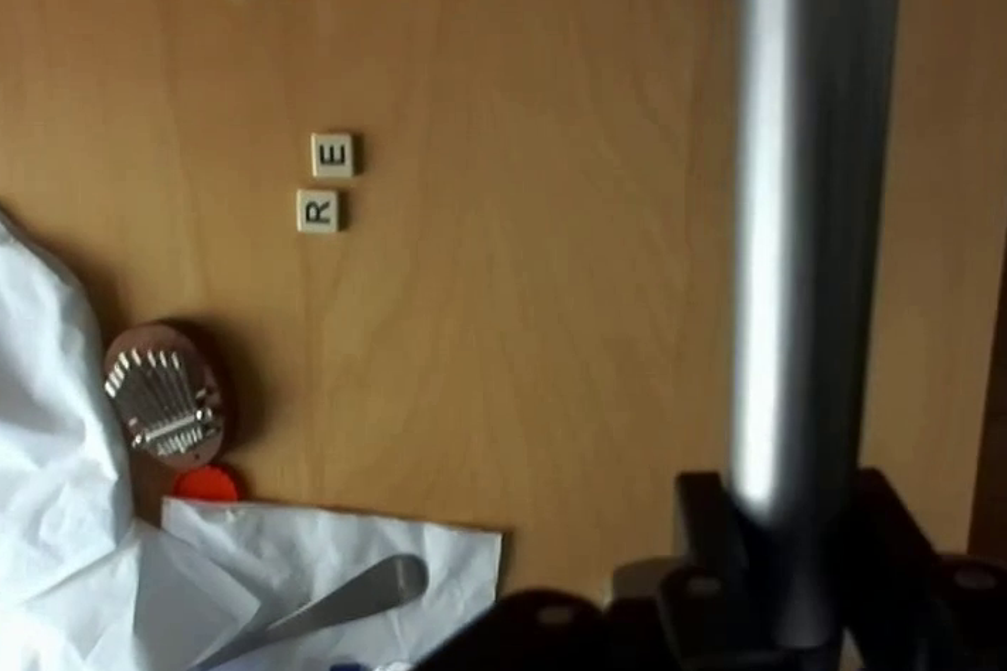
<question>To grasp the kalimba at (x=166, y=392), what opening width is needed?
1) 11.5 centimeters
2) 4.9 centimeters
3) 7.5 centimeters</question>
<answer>2)</answer>
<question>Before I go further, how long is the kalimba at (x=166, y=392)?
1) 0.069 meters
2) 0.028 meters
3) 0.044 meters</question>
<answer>1)</answer>
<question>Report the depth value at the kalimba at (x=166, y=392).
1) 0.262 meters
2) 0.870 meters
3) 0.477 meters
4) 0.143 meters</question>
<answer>3)</answer>
